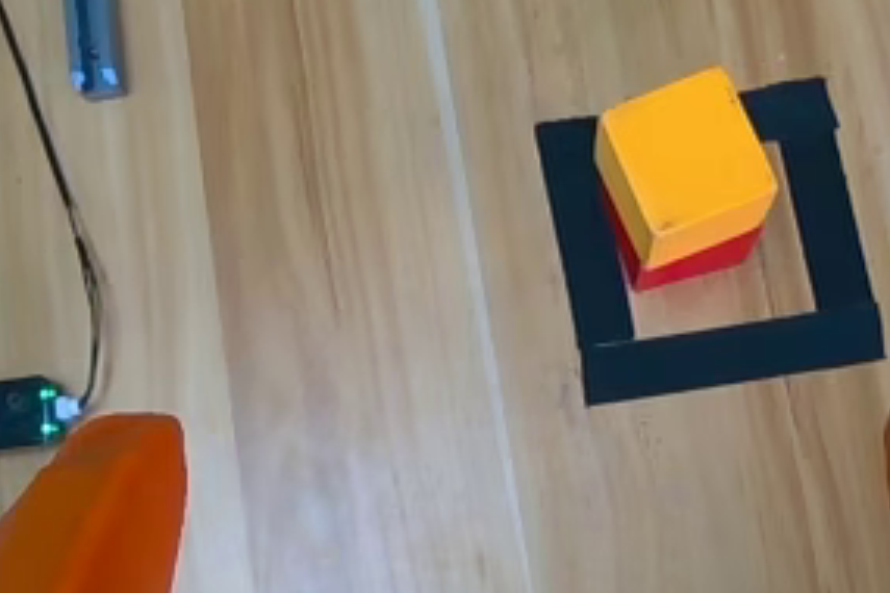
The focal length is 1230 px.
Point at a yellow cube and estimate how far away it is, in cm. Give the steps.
Location: (682, 157)
Edge pixels: (654, 90), (715, 244)
Size in pixels = √((715 - 654)² + (244 - 90)²) = 166 px
Physical size ≈ 4.9 cm
Distance from the camera = focal length × physical size / size in pixels = 1230 × 4.9 / 166 = 36.3 cm
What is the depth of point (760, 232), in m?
0.385
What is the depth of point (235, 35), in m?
0.442
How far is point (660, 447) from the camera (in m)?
0.411
